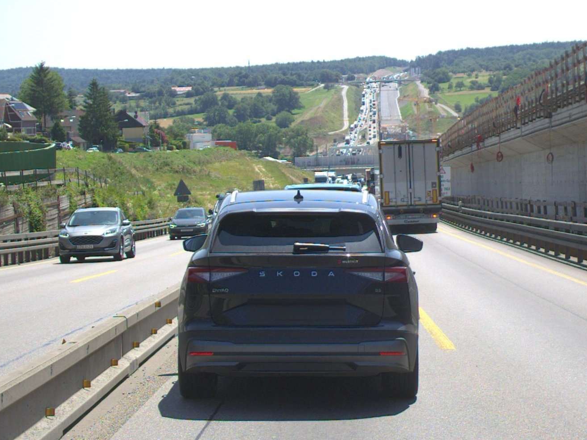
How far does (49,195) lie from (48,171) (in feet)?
11.4

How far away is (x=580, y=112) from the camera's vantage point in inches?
2074

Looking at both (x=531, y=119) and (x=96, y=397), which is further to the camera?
(x=531, y=119)

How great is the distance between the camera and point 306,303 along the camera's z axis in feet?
34.5

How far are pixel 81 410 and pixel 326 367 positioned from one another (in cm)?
170

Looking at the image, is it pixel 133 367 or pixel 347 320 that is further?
pixel 133 367

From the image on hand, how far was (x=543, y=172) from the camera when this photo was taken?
72660mm

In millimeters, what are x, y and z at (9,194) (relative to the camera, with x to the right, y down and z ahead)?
(-8926, -786, 48250)

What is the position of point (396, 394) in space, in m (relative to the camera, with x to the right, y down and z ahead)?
(0.75, 1.28, 11.22)

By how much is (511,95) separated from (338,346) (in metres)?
66.9

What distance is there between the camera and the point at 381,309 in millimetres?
10539

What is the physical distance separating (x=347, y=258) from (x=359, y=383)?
0.91 m

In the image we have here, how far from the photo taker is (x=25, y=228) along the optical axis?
50055 mm

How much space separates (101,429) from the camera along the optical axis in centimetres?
1031

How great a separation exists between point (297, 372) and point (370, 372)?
528 millimetres

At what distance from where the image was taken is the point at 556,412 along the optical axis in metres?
11.0

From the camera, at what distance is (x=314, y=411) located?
1102 cm

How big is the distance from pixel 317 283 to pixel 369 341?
54 centimetres

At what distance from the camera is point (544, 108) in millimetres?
62001

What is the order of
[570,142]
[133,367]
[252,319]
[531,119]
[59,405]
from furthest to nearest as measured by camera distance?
[531,119], [570,142], [133,367], [252,319], [59,405]

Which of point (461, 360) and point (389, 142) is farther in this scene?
point (389, 142)

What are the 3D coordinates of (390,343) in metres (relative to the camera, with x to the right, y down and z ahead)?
(0.67, 0.84, 10.49)

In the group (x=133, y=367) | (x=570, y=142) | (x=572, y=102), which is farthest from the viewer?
(x=570, y=142)
